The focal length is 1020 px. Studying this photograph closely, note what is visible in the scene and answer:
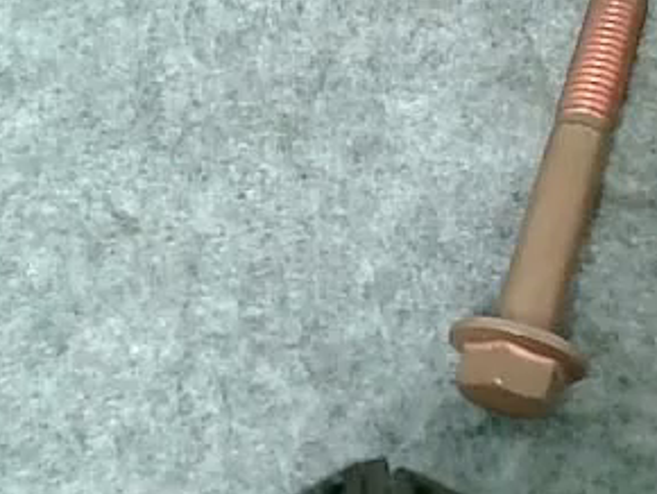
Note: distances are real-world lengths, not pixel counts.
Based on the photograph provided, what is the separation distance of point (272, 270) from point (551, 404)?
0.170ft

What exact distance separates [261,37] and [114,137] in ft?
0.099

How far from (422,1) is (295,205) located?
0.140ft

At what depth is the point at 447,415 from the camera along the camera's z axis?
0.156 metres

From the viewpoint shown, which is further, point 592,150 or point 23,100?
point 23,100

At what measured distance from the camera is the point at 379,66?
0.581 feet

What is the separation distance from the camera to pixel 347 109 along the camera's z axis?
17.5 centimetres

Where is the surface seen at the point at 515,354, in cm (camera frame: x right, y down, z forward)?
(2.6, 1.5, 14.2)

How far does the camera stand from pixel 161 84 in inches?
7.17

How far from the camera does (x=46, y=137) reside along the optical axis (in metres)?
0.182

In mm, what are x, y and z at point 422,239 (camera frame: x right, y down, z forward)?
(15, -1, 166)

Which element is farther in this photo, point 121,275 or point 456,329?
point 121,275

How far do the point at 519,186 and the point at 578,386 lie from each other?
3.4 cm

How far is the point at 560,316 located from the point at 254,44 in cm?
7.3

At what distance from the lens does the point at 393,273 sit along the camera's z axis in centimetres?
16.5

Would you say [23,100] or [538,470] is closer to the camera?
[538,470]

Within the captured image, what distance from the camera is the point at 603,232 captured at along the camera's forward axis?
0.529ft

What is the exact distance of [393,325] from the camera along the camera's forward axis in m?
0.162

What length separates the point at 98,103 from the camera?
0.183 meters

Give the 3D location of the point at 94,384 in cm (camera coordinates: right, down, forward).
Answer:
(-3.7, 2.2, 16.6)

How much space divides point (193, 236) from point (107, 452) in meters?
0.037
